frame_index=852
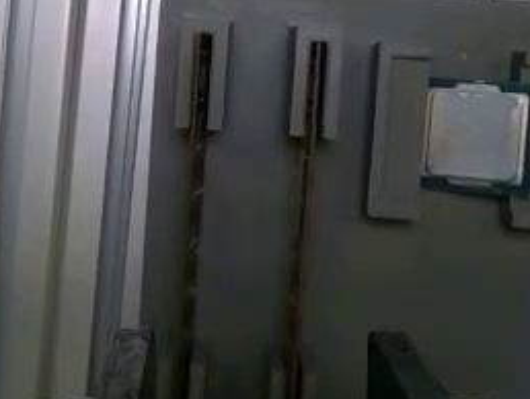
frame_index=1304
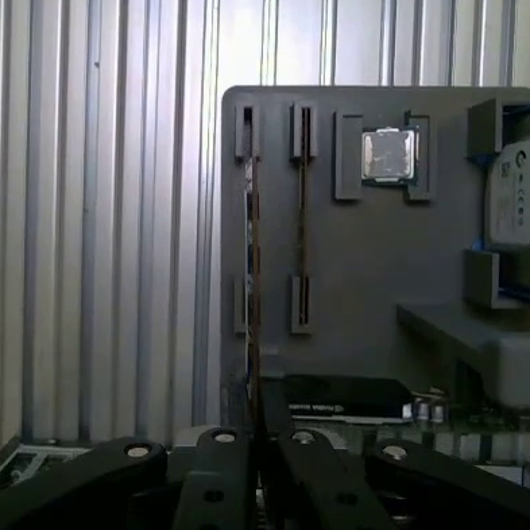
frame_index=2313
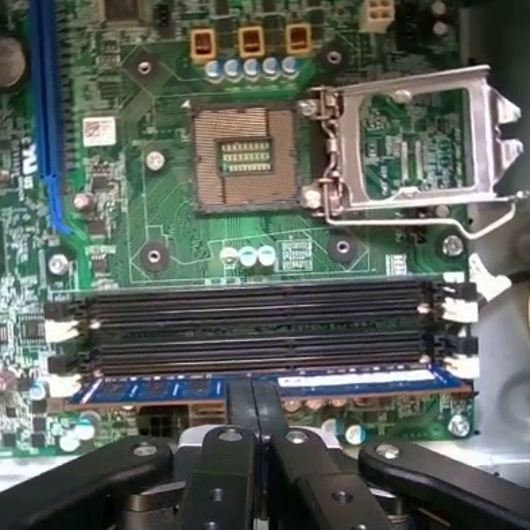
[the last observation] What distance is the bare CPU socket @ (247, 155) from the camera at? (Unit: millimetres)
211 millimeters
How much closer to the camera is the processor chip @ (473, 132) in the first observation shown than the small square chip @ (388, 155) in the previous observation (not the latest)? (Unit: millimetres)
74 millimeters
